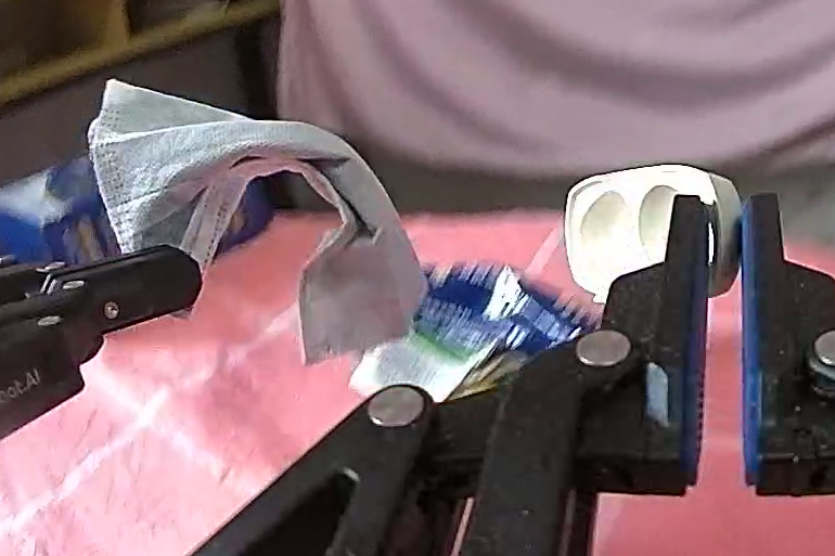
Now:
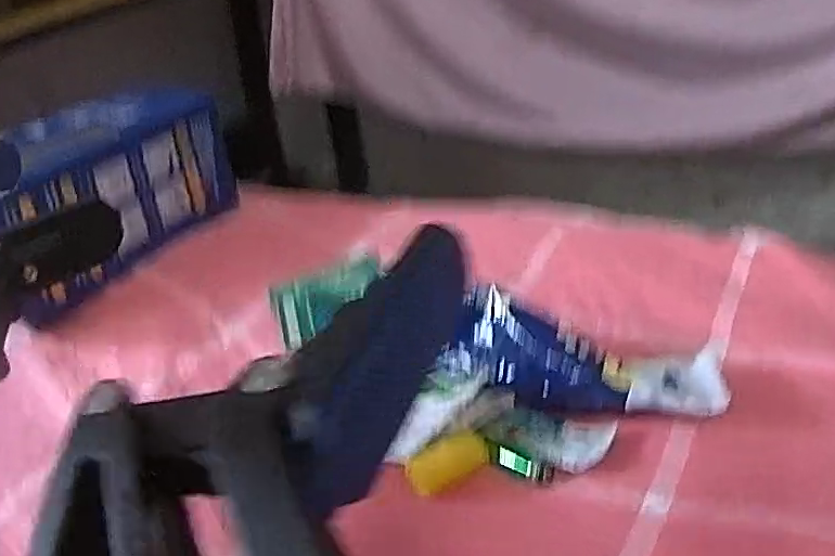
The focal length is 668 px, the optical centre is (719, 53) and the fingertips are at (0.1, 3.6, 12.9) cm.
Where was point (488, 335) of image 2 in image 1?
[498, 309]
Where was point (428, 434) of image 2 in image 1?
[447, 390]
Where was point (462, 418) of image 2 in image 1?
[477, 377]
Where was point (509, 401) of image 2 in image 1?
[521, 362]
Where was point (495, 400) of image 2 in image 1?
[508, 361]
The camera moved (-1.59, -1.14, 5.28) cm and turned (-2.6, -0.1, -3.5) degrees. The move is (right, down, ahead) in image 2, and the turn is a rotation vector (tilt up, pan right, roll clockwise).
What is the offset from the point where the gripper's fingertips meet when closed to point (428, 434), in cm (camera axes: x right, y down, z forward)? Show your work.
Match in image 1: (447, 390)
Lens distortion: too large to triangulate
Depth by eye ≈ 19.1 cm
Right of the camera ≈ -10.3 cm
Down from the camera ≈ 13.5 cm
From the fingertips = (right, down, depth) − fingertips = (-10.3, 13.5, 19.1) − (0.1, 3.6, 12.9) = (-10.4, 9.9, 6.2) cm
If I closed now, would that point be between the fingertips? no
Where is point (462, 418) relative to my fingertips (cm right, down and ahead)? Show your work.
Match in image 1: (477, 377)
Lens distortion: too large to triangulate
Depth by eye ≈ 20.1 cm
Right of the camera ≈ -9.3 cm
Down from the camera ≈ 13.2 cm
From the fingertips = (right, down, depth) − fingertips = (-9.3, 13.2, 20.1) − (0.1, 3.6, 12.9) = (-9.4, 9.6, 7.2) cm
If I closed now, would that point be between the fingertips? no
